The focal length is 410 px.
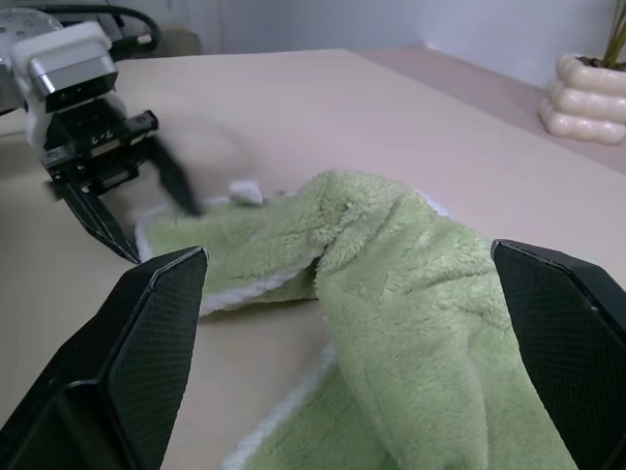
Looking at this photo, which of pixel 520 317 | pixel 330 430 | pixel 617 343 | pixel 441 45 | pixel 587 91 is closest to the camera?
pixel 617 343

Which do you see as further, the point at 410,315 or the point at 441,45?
the point at 441,45

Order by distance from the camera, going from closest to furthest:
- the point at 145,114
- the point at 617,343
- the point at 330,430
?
the point at 617,343
the point at 330,430
the point at 145,114

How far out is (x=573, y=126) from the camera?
1.577 ft

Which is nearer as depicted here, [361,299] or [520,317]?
[520,317]

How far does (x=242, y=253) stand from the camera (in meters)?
0.19

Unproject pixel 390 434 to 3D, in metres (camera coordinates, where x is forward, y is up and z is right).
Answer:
(0.145, -0.071, 0.028)

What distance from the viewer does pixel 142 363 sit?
0.07m

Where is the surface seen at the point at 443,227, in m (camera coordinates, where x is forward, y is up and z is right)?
(0.187, 0.004, 0.059)

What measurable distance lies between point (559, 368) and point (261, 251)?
0.423ft

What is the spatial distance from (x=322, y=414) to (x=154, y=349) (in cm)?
11.6

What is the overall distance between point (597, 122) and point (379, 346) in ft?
1.58

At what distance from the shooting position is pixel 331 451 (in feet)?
0.51

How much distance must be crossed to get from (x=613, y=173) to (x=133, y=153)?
1.410 feet

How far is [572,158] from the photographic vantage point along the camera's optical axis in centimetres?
41.9

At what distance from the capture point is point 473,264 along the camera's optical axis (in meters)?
0.18

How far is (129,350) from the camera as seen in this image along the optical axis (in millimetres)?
62

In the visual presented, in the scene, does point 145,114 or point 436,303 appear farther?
point 145,114

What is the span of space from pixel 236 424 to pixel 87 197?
6.55 inches

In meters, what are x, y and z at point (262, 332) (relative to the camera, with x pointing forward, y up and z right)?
(0.200, -0.048, -0.025)

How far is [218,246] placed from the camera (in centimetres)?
24.6

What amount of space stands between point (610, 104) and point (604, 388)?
53.5cm

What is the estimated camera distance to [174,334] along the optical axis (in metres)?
0.08
